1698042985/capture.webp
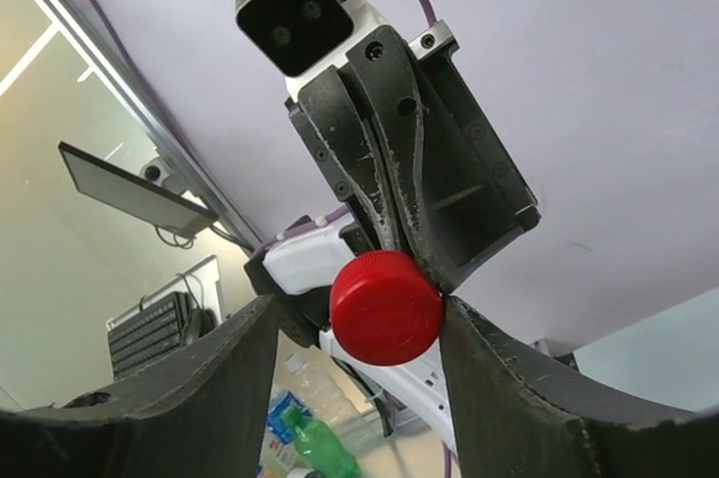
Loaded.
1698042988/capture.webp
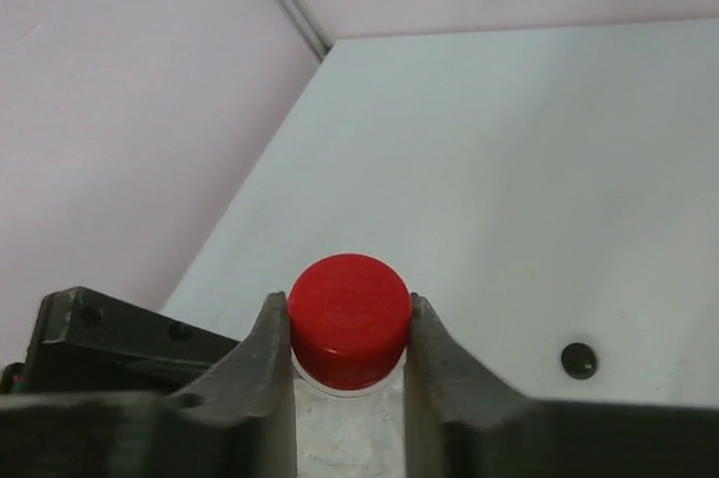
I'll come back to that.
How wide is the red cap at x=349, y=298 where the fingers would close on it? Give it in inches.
1.1
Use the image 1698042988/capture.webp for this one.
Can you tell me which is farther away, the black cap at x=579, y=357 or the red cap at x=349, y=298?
black cap
